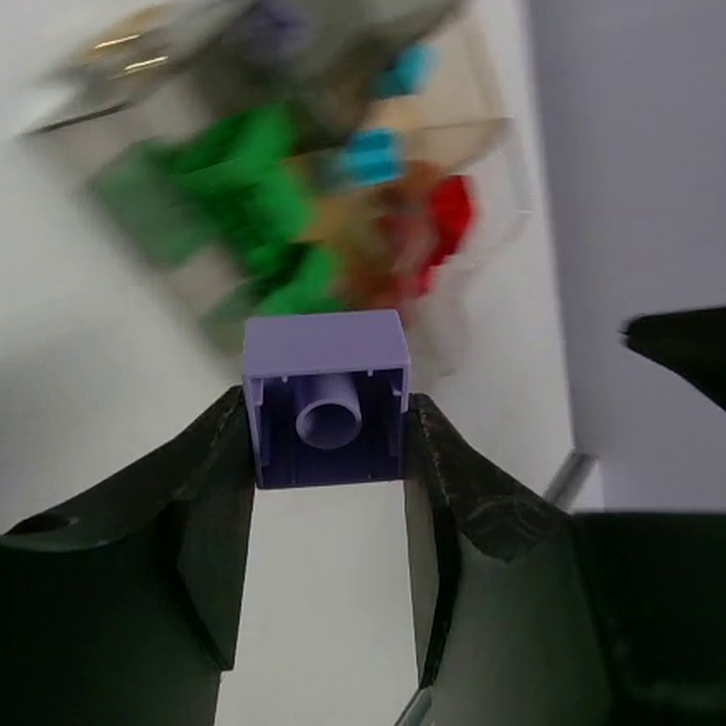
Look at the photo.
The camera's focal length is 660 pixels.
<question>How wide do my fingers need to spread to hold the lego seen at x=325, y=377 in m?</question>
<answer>0.032m</answer>
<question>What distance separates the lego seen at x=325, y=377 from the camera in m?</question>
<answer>0.131m</answer>
